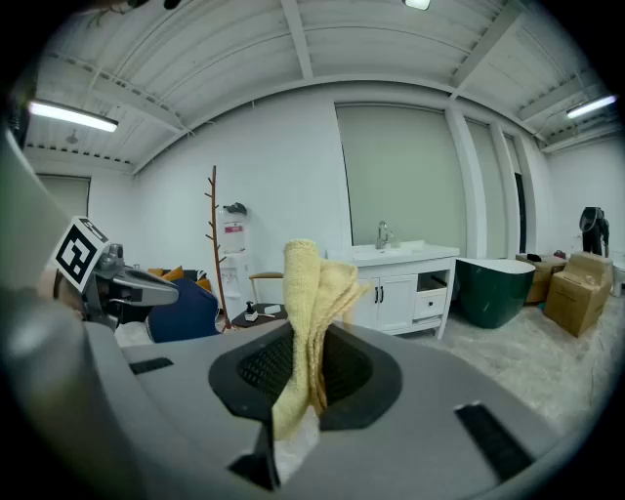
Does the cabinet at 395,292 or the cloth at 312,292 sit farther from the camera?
The cabinet is further.
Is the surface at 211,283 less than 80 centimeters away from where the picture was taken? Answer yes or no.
no
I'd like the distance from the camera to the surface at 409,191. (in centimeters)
Roughly 142.6 centimeters.
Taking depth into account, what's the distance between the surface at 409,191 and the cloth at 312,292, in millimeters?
Looks like 1832 millimeters.
